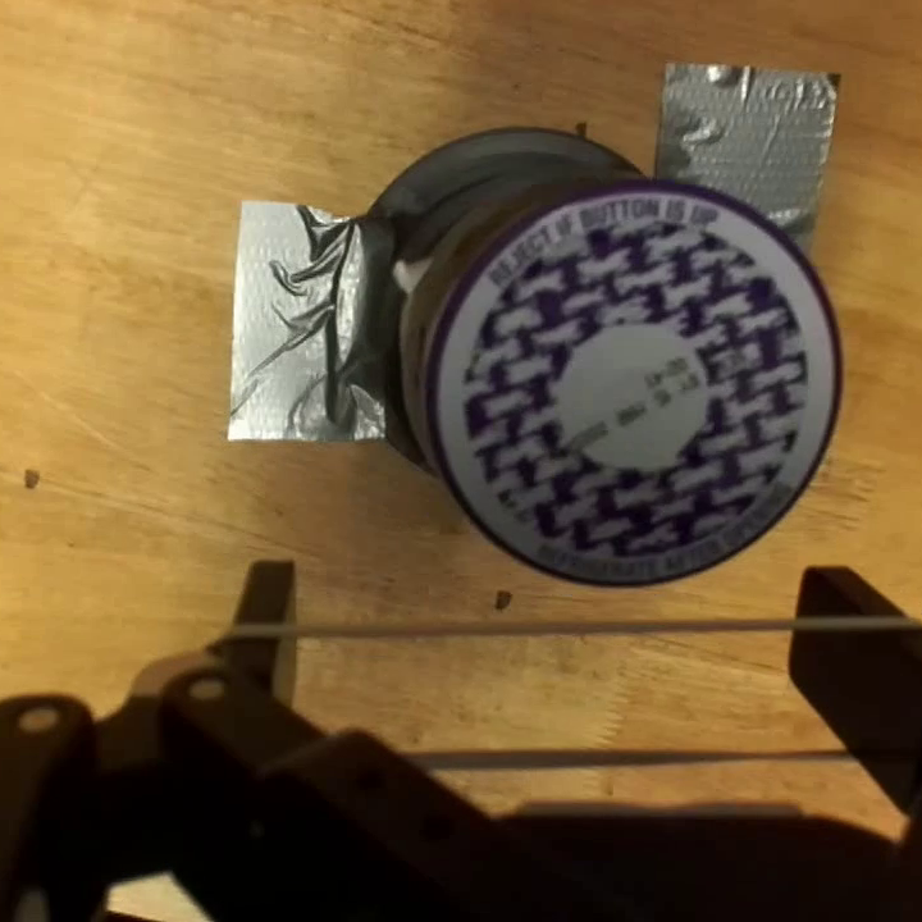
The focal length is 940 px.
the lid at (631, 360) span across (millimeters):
63
